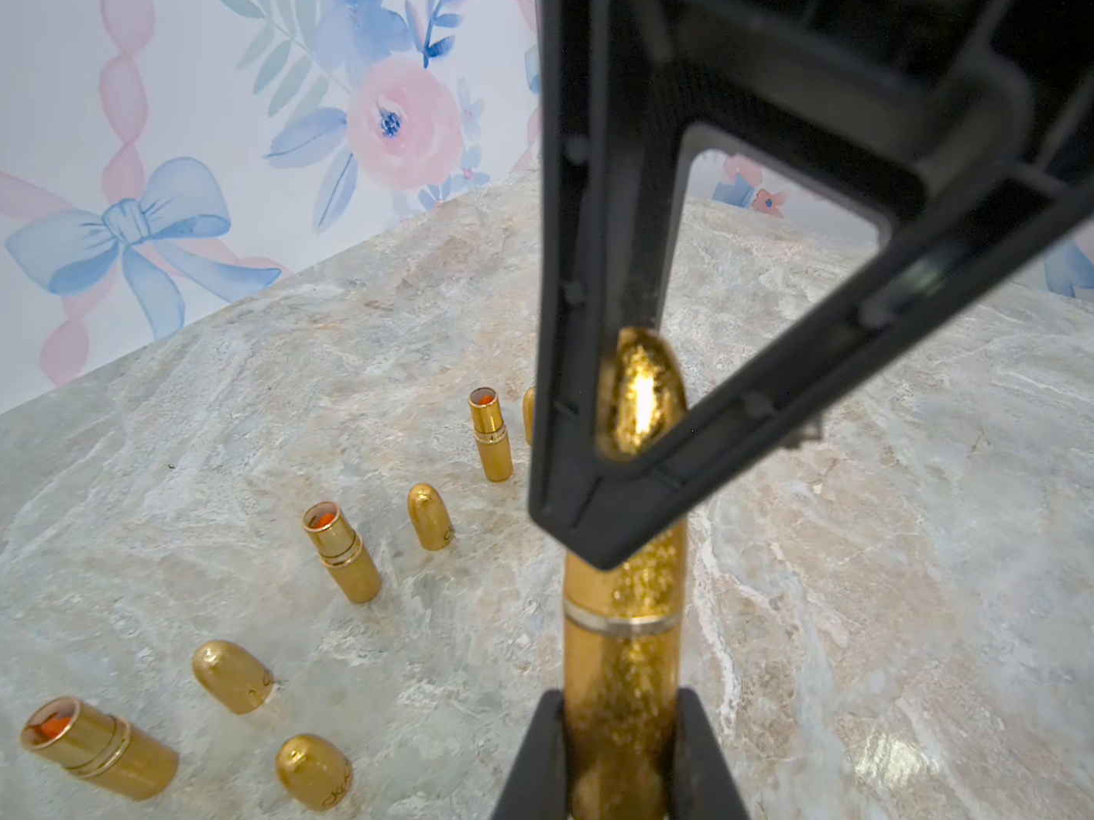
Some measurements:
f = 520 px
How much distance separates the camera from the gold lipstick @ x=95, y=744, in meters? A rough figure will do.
0.19 m.

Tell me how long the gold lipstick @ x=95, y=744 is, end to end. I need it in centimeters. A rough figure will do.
6 cm.

